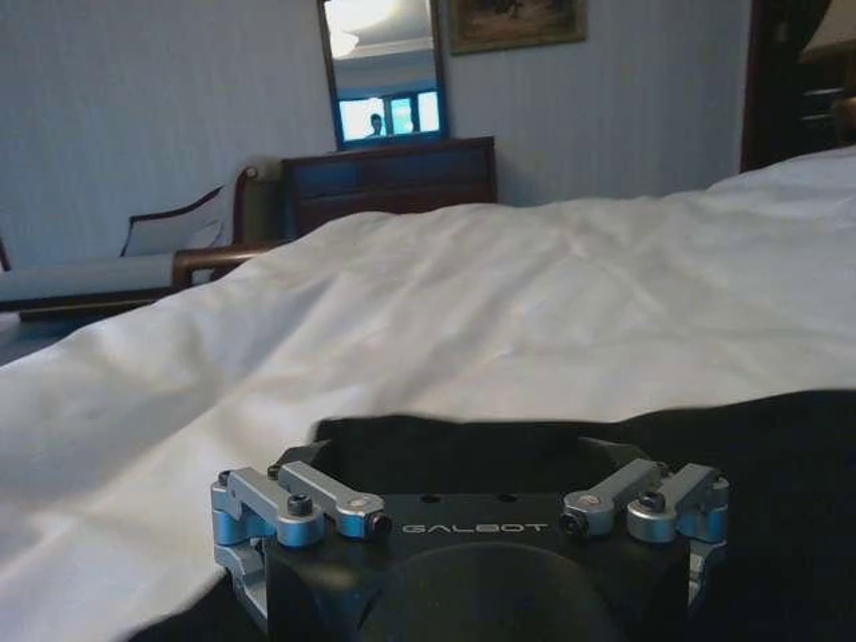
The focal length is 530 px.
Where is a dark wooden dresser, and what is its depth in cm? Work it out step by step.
Location: (399, 179)
Edges: (285, 199), (494, 171)
Span in the image = √((494 - 285)² + (199 - 171)²) = 211 px
Physical span ≈ 115.3 cm
Depth = focal length × physical span / span in the image = 530 × 115.3 / 211 = 289.6 cm
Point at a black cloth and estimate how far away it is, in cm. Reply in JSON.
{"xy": [783, 451], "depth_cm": 20.7}
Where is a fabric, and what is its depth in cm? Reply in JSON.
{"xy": [593, 310], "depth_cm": 40.3}
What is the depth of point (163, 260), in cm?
291.7
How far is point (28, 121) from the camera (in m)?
3.264
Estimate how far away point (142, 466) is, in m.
0.272
